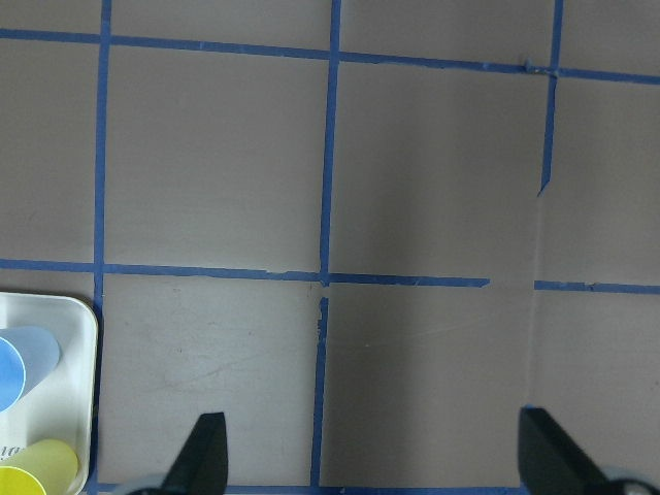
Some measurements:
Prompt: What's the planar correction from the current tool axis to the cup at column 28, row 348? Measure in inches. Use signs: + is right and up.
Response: -11.9, -2.7

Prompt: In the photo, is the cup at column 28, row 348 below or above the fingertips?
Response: above

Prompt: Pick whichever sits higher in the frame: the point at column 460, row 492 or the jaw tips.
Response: the jaw tips

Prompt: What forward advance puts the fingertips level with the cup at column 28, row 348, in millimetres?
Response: 280

